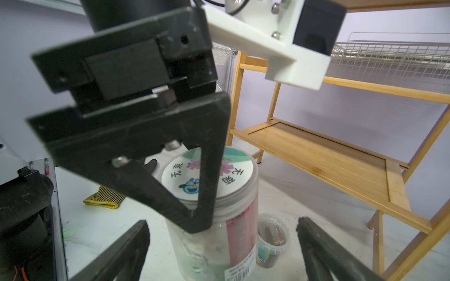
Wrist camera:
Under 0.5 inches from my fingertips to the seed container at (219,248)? no
